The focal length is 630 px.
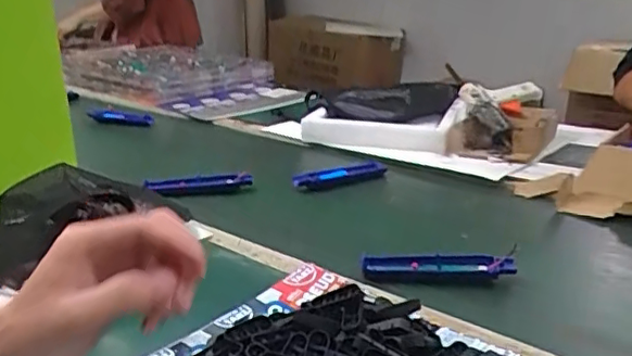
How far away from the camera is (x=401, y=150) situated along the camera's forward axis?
121.9cm

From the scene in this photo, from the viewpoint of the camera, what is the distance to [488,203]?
106.4 centimetres

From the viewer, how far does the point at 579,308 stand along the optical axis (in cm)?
67.6

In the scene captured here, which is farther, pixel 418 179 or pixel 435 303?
pixel 418 179

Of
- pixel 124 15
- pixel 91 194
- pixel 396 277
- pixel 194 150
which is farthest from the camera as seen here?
pixel 124 15

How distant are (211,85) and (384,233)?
1.08 meters

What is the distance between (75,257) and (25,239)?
48.4 centimetres

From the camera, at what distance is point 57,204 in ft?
2.63

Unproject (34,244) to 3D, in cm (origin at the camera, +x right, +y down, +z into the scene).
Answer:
(-35.8, 8.5, 80.2)

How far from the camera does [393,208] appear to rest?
102.5 cm

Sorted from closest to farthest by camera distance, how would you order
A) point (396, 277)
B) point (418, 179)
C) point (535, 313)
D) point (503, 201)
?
point (535, 313)
point (396, 277)
point (503, 201)
point (418, 179)

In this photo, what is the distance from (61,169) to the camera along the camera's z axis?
87.2 centimetres

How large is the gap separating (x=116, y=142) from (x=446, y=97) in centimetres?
84.4

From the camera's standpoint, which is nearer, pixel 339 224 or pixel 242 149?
pixel 339 224

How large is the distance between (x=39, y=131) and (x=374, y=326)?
21.25 inches

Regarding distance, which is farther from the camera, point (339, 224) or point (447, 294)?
point (339, 224)

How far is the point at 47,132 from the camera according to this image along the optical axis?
84.8 centimetres

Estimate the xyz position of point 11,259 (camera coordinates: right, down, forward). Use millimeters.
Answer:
(-385, 104, 800)

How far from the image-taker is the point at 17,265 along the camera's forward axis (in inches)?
31.51

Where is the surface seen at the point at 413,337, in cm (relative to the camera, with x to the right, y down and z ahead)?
(8.1, 13.3, 52.8)

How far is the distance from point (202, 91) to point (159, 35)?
841 mm

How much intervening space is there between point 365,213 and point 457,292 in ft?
1.22

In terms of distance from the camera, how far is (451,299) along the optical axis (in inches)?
26.92
